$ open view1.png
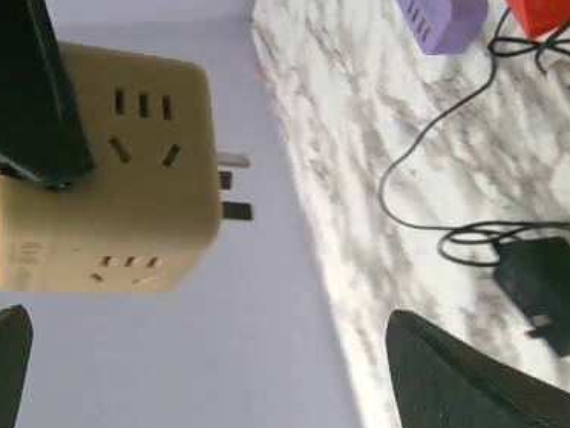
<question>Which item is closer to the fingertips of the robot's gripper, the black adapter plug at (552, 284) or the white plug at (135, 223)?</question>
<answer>white plug</answer>
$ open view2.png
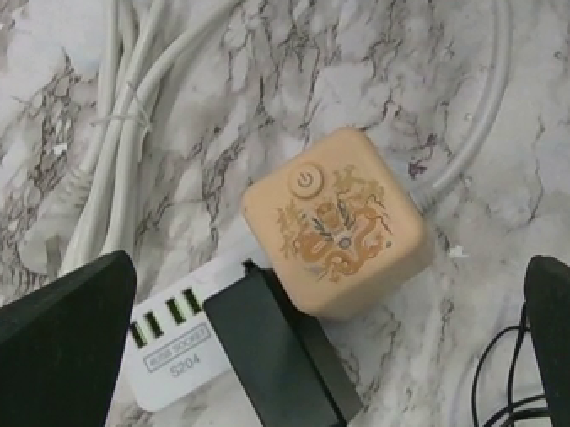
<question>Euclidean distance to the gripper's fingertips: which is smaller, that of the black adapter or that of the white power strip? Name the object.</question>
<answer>black adapter</answer>
